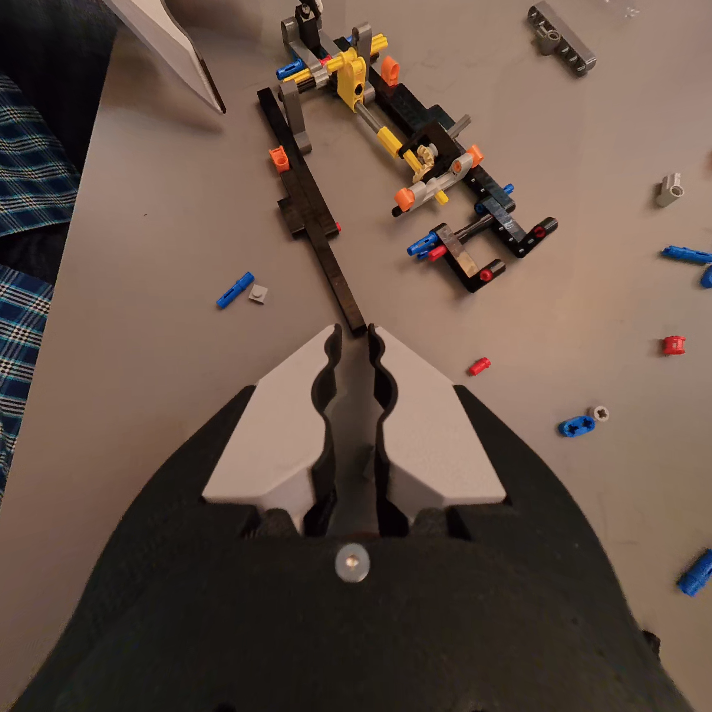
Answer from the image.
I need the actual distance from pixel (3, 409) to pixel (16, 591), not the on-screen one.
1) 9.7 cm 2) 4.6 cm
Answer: 1)
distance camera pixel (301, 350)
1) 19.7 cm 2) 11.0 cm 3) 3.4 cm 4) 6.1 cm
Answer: 2)
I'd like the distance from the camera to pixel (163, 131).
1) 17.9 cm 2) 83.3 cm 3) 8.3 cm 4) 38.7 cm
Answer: 1)
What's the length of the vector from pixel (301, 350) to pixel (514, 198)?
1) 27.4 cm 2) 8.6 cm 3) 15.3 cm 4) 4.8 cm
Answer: 3)
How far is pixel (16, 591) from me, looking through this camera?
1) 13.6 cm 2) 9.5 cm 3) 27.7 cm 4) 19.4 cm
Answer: 1)
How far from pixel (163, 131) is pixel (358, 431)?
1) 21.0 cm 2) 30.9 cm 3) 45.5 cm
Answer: 1)
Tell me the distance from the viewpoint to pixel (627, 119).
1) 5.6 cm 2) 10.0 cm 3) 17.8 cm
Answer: 3)
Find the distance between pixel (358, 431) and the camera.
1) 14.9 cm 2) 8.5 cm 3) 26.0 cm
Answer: 1)
